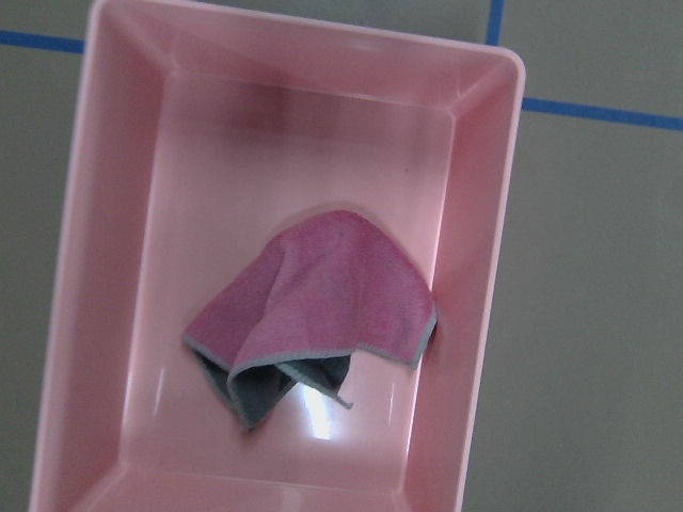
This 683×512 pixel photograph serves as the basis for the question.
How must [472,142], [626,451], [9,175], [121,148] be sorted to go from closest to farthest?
[121,148] < [472,142] < [9,175] < [626,451]

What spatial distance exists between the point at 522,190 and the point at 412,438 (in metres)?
0.21

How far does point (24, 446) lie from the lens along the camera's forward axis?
374 mm

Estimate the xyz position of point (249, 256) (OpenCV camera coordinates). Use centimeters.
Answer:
(-7.1, 0.2, 37.7)

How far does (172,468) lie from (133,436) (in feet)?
0.13

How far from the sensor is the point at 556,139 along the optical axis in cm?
38.4

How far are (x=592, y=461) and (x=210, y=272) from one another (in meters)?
0.34

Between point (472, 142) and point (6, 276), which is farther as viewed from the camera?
point (6, 276)

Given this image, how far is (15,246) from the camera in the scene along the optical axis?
37.0 centimetres

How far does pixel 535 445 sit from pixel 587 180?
21.3cm

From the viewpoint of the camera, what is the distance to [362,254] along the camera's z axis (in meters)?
0.35

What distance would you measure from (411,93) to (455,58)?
66 millimetres

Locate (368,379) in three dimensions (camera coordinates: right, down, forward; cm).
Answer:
(2.0, 9.7, 38.4)

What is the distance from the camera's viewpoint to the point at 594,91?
384 mm

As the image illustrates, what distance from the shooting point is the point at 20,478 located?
375mm

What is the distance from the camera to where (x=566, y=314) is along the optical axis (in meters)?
0.39

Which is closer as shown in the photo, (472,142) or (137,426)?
(472,142)

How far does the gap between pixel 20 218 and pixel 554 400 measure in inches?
17.08

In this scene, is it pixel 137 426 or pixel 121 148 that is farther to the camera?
pixel 137 426

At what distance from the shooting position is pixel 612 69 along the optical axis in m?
0.38

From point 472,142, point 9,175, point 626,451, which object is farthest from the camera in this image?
point 626,451

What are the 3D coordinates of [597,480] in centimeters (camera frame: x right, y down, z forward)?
(20.3, 18.1, 39.3)

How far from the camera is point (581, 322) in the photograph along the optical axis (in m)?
0.39
